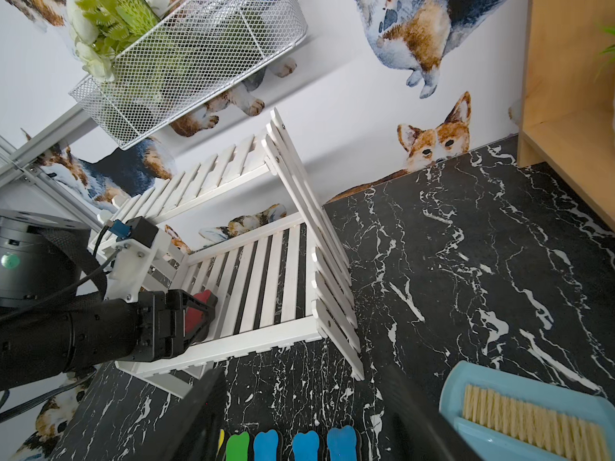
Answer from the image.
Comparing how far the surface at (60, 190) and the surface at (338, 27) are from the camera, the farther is the surface at (60, 190).
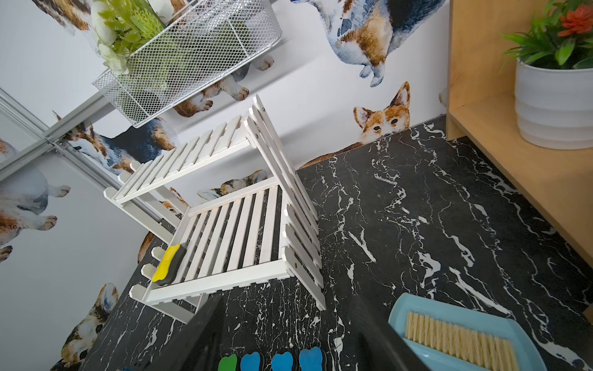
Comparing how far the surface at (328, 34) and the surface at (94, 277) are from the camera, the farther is the surface at (94, 277).
